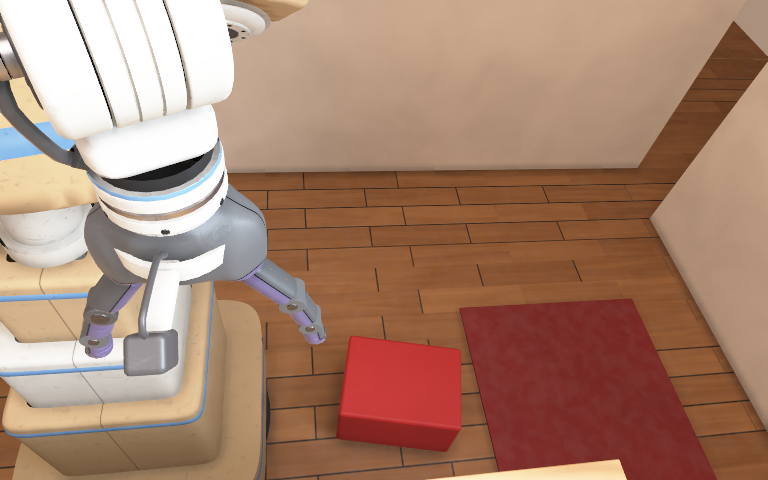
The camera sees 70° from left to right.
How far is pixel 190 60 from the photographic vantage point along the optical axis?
0.625 feet

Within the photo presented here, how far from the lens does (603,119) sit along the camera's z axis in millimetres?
2011

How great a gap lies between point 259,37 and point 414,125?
0.607 metres

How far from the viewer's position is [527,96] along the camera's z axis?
1.880m

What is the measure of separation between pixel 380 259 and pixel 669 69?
46.68 inches

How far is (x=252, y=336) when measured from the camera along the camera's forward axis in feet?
4.520

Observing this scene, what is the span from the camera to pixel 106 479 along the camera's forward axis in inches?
44.91

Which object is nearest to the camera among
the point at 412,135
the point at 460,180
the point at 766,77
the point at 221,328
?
the point at 221,328

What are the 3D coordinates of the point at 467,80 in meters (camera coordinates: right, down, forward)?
(0.276, -0.527, 1.796)

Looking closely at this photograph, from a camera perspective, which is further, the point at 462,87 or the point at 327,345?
the point at 462,87

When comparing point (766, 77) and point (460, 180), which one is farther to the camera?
point (460, 180)

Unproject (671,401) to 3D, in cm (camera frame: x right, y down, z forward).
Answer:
(84.7, 47.6, 160.3)

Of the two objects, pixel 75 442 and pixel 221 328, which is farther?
pixel 221 328

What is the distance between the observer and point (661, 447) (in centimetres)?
151.2

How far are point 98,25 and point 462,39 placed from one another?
1.631 m

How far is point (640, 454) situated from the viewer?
4.899 feet

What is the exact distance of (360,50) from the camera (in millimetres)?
1658

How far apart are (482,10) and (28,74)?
161.5 cm

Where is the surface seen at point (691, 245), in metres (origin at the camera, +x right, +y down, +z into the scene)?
(1.053, 0.019, 1.862)

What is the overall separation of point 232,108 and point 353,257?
62.5 centimetres

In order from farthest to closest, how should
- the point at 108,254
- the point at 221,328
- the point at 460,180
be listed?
the point at 460,180
the point at 221,328
the point at 108,254

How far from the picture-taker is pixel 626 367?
1657 mm

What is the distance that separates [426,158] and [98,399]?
141.7 centimetres
